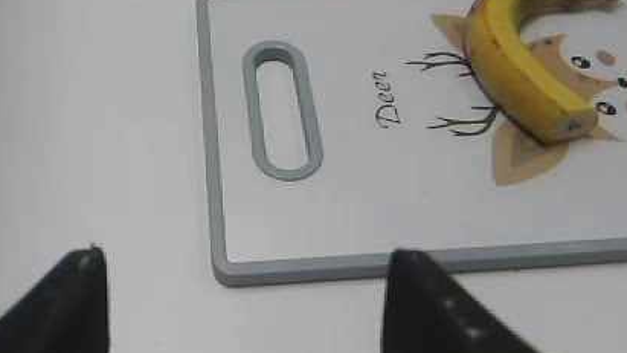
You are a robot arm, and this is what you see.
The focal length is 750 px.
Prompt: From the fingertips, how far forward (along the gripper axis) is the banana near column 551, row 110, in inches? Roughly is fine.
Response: 12 in ahead.

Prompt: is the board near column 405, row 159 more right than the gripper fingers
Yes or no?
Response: yes

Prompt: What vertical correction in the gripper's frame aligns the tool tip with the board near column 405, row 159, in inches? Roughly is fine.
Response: The gripper's vertical error to the board near column 405, row 159, expressed in its own frame, is 4 in down.

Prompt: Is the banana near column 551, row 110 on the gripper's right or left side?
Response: Going by the photo, right.

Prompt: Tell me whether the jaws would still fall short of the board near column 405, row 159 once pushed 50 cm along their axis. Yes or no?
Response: no

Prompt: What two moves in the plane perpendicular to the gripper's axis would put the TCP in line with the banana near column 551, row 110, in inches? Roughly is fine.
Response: Move the gripper 7 in to the right and 3 in down.

